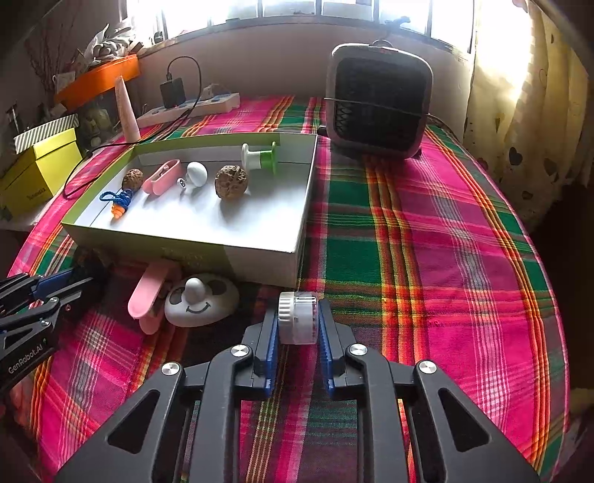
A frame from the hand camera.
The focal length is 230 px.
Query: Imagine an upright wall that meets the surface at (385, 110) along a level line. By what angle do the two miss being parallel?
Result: roughly 5 deg
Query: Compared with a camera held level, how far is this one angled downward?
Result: roughly 49 deg
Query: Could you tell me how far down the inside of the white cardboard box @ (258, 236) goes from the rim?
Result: roughly 3.5 cm
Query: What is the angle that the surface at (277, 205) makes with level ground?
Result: roughly 1 deg
